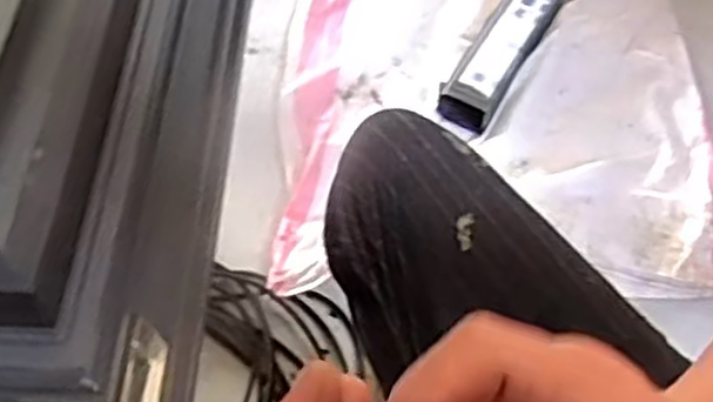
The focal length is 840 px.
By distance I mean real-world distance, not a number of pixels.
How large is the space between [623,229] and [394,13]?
51.0cm

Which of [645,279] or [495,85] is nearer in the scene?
[645,279]

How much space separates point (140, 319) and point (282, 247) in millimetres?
913

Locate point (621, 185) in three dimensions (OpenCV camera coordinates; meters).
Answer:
(0.377, -0.023, 1.199)

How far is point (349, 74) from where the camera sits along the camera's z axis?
129.9 centimetres

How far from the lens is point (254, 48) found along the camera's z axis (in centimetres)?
134.8

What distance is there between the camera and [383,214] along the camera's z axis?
612mm

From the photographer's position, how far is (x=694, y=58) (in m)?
1.339

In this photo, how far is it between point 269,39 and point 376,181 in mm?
794

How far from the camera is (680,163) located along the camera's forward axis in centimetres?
122.6

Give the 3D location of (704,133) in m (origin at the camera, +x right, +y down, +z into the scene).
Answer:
(0.518, -0.101, 1.254)

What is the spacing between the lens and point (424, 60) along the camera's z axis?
52.35 inches

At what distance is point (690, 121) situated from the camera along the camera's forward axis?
4.155ft

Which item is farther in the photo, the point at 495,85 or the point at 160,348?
the point at 495,85

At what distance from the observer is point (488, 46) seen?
1263 mm

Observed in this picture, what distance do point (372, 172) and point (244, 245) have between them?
0.564 m

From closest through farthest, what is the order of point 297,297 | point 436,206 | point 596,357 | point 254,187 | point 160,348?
point 160,348, point 596,357, point 436,206, point 297,297, point 254,187

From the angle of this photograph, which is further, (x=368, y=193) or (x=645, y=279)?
(x=645, y=279)

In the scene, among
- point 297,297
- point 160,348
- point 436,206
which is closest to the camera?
point 160,348

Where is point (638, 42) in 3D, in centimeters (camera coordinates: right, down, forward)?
(45.4, -25.4, 134.8)

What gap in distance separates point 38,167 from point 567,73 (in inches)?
48.19

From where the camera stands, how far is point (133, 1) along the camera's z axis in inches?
8.92

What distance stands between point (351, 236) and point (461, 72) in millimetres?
628
